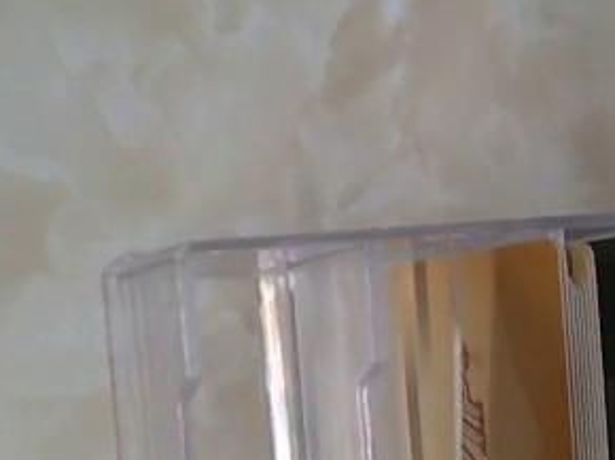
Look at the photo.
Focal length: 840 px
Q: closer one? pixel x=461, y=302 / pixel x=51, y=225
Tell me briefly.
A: The closer one is pixel x=461, y=302.
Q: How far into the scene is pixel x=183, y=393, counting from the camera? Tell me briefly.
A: About 192 millimeters.
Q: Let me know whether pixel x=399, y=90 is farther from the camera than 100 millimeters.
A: yes
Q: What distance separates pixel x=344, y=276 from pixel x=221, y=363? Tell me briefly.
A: My estimate is 34 millimeters.
